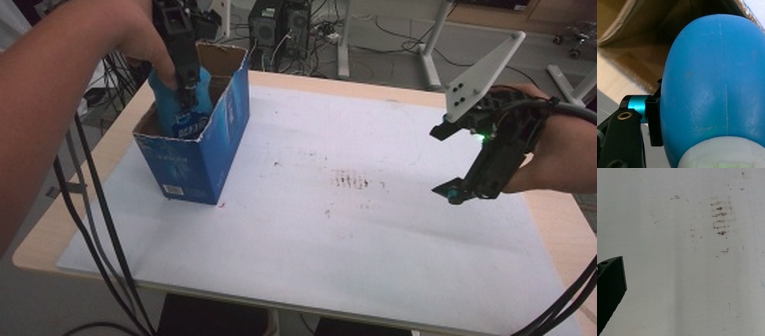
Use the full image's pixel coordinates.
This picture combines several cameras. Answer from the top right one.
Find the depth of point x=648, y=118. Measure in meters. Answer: 0.085
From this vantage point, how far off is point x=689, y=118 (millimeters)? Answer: 66
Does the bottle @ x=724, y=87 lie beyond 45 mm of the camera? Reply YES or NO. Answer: YES
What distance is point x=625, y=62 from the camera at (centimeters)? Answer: 14.4
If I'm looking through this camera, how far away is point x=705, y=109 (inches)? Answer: 2.5
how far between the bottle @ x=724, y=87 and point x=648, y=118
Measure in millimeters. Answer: 45
